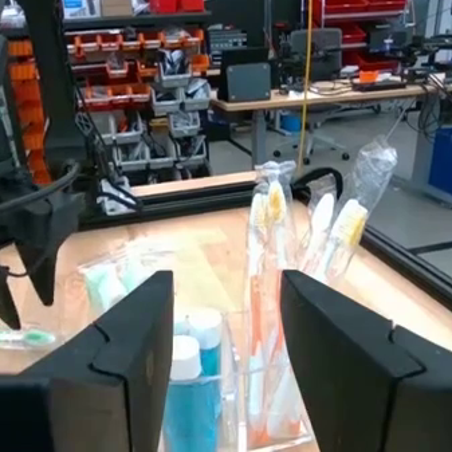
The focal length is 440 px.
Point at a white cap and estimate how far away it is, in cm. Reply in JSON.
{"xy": [187, 349], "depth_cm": 28.0}
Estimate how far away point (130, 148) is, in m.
2.42
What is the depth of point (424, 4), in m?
4.89
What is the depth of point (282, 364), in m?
0.31
